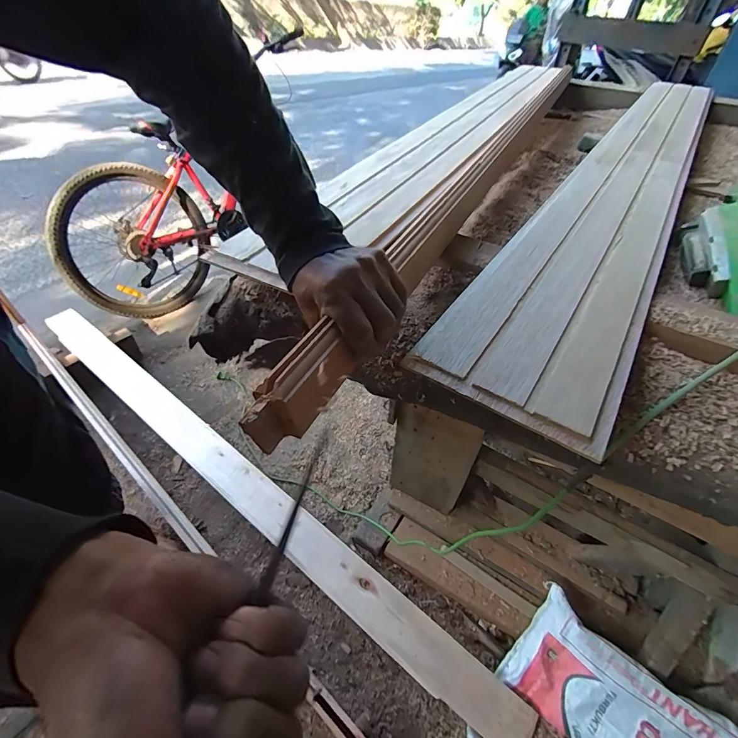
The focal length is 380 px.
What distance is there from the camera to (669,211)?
589mm

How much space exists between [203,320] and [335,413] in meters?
0.90

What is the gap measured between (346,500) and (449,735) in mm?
562

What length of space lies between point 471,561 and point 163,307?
165.5 cm

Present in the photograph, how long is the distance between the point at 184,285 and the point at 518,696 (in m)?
1.93

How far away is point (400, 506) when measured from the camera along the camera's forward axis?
1073mm

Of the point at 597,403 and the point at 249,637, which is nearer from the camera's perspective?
the point at 249,637

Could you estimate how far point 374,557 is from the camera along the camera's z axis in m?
1.03

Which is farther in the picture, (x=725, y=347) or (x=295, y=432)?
(x=725, y=347)

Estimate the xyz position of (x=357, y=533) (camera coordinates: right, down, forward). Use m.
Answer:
(-0.030, 0.455, 1.037)

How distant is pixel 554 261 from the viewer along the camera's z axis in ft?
1.64

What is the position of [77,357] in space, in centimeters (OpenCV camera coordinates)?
(-104.9, -4.2, 134.7)

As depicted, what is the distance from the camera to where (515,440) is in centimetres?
43.9

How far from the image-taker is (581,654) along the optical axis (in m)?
0.79

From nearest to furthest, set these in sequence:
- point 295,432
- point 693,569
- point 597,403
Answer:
point 295,432 → point 597,403 → point 693,569

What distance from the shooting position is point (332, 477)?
1189mm

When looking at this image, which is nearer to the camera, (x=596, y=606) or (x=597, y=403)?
(x=597, y=403)

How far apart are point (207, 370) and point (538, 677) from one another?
1397 millimetres

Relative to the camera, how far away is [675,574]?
2.370 ft

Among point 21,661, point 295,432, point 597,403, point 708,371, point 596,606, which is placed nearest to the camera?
point 21,661

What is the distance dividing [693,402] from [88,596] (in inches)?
20.26

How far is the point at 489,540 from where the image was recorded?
0.99 metres

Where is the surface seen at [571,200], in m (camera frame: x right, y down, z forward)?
(0.336, -0.280, 0.623)
